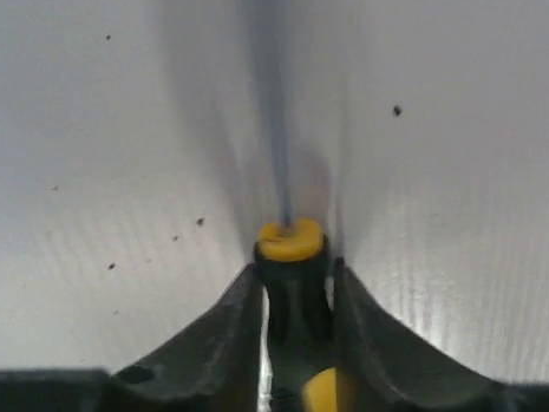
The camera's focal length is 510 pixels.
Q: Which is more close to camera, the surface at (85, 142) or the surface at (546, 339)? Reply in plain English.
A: That would be the surface at (85, 142).
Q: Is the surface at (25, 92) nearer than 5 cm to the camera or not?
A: No
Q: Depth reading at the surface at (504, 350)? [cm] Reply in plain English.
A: Its depth is about 17 cm.
